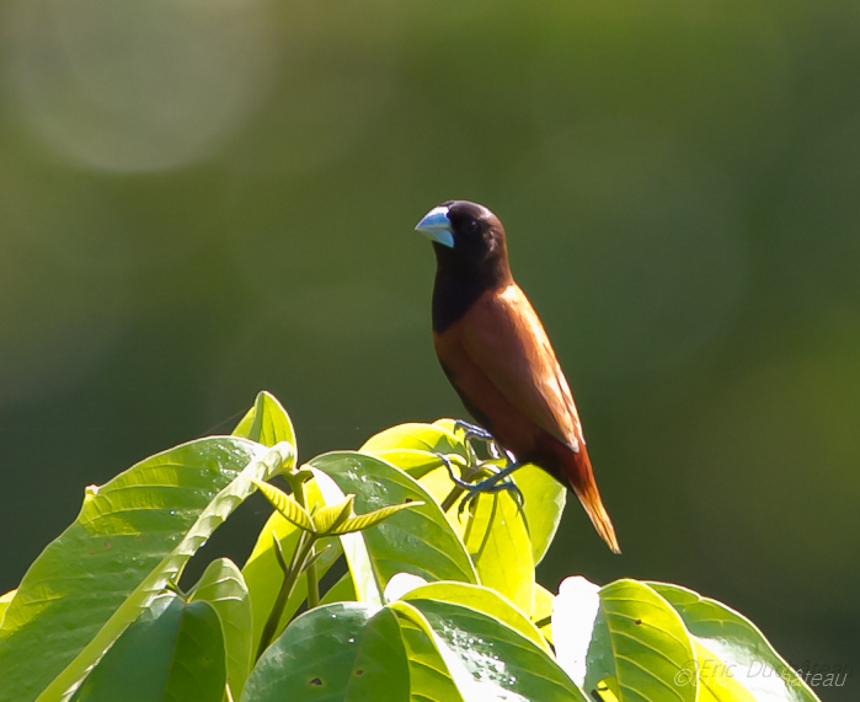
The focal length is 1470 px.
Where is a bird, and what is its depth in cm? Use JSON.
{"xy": [503, 355], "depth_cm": 40.8}
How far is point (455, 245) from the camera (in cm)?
46.0
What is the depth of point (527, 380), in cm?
40.2
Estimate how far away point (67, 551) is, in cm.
24.9
